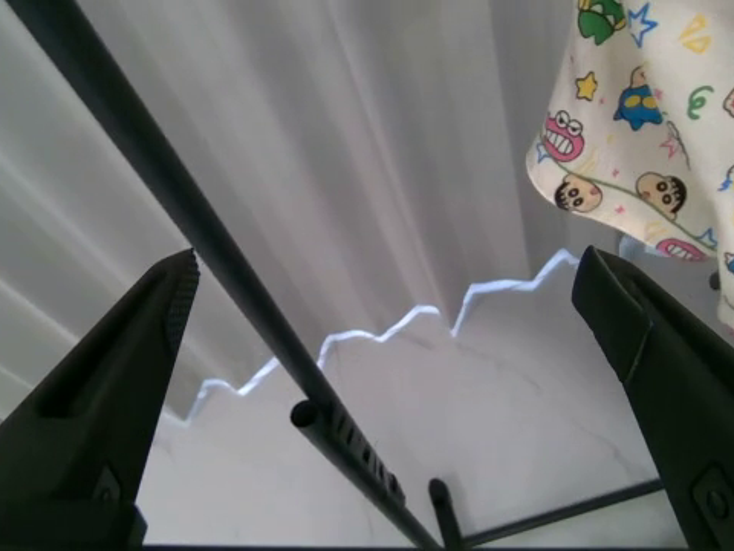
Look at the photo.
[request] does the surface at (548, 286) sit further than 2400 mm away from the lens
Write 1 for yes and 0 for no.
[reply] 0
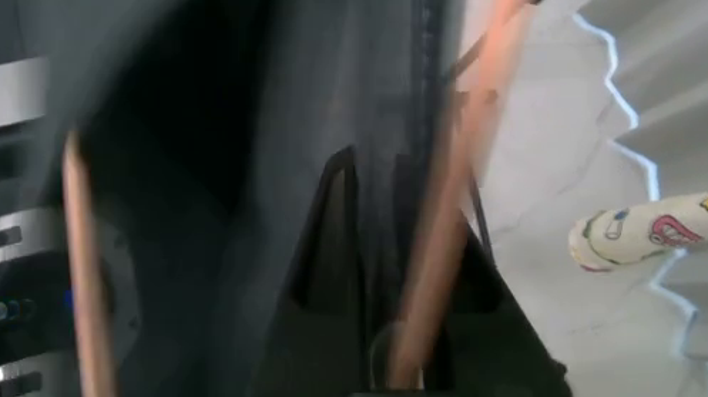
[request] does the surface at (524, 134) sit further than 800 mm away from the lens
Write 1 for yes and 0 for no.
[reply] 1
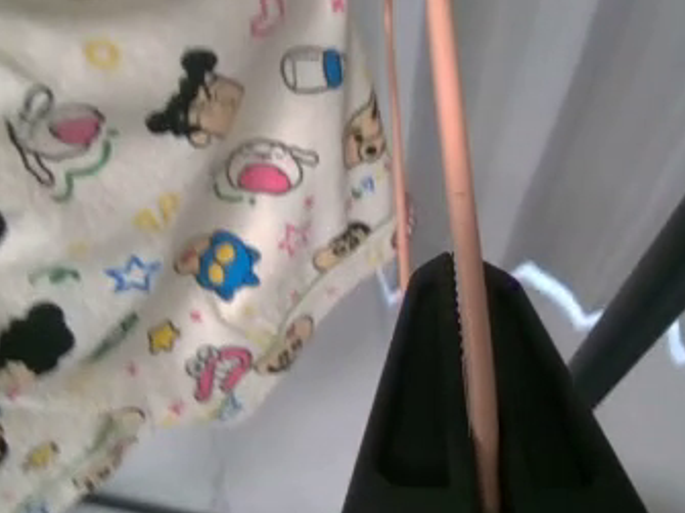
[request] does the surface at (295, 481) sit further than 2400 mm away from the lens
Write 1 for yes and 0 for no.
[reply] 0
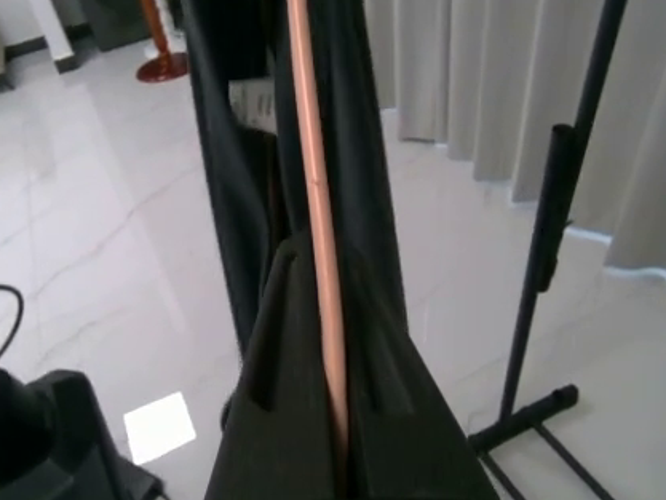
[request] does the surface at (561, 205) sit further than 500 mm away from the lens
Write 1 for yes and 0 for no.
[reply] 1
